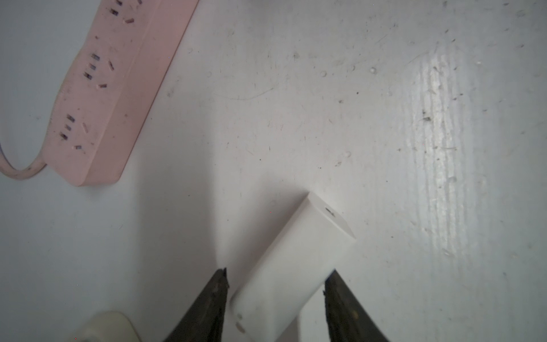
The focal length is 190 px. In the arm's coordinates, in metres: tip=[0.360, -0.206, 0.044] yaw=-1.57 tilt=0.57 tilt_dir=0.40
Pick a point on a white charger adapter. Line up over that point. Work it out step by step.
White charger adapter: pixel (299, 254)
Going straight down, the gripper lands at: (272, 275)
Error right in the picture: about 0.014 m
Error up in the picture: about 0.013 m
Picture right, in the arm's axes = (cos(yaw), sin(yaw)) = (cos(-1.57), sin(-1.57)) = (0.001, -1.000)
Picture up, in the arm's axes = (-sin(yaw), cos(yaw)) = (1.000, 0.001)
Move = error right * picture right + error up * picture up = 0.014 * (0.001, -1.000) + 0.013 * (1.000, 0.001) = (0.013, -0.014) m
New position = tip + move = (0.360, -0.206) + (0.013, -0.014) = (0.373, -0.220) m
Distance to move = sqrt(0.013^2 + (-0.014)^2) = 0.019 m
Already lined up (within 0.02 m)? 0.019 < 0.02, so yes
